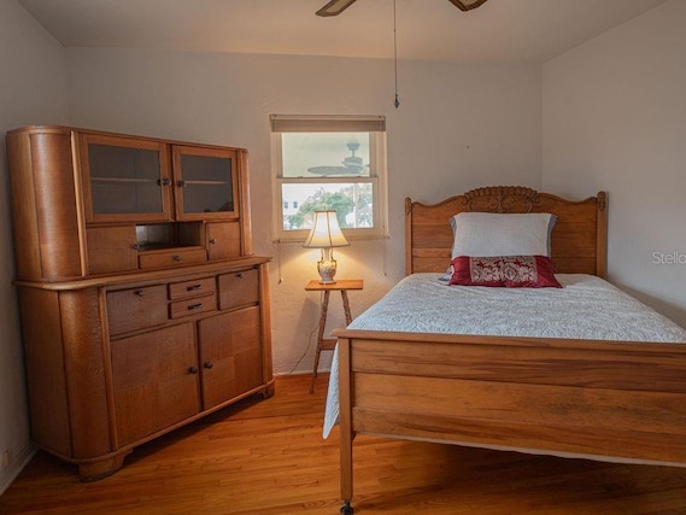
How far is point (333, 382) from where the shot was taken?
1932mm

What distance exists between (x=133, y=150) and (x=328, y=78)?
156cm

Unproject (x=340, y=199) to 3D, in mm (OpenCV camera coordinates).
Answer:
(-20, -440, 3486)

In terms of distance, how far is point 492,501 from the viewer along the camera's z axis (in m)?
1.93

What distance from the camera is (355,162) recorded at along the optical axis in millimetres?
3492

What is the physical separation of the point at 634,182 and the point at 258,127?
2481mm

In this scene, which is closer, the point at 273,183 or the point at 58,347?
the point at 58,347

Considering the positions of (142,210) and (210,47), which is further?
(210,47)

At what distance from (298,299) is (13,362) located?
177cm

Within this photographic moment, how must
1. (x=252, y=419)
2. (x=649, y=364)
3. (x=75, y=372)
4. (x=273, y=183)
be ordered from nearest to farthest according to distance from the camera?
(x=649, y=364), (x=75, y=372), (x=252, y=419), (x=273, y=183)

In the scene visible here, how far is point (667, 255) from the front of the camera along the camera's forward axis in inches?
104

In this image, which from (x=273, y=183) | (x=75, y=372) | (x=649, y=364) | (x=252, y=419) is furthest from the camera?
(x=273, y=183)

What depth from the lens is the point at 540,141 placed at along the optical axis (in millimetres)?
3580

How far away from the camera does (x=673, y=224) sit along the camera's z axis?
2599 millimetres

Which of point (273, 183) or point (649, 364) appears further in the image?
point (273, 183)

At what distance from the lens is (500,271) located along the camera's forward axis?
110 inches

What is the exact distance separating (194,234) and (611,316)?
7.33ft

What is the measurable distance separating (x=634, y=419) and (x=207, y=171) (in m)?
2.41

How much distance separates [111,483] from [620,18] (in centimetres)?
374

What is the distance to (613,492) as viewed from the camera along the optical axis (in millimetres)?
1966

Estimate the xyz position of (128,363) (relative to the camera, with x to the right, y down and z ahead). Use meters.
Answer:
(-1.05, 0.52, 2.22)

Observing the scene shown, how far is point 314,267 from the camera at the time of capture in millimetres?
3427

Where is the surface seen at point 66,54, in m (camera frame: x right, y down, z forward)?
(-1.79, -1.31, 2.95)
